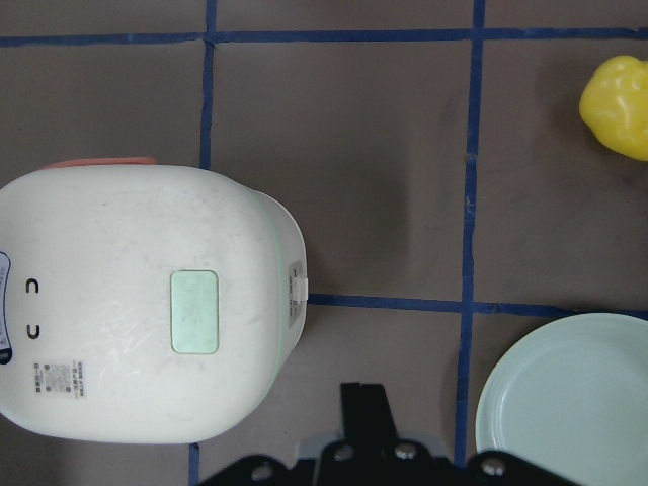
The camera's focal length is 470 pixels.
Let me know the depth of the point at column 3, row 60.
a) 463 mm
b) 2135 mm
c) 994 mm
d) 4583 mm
a) 463 mm
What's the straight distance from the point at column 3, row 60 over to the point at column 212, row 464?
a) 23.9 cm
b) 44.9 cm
b) 44.9 cm
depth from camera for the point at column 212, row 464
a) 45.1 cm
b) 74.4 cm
a) 45.1 cm
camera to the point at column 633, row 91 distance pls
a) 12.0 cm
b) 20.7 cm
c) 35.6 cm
c) 35.6 cm
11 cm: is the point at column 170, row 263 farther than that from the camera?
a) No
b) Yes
b) Yes
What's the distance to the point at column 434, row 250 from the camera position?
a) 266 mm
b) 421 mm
b) 421 mm
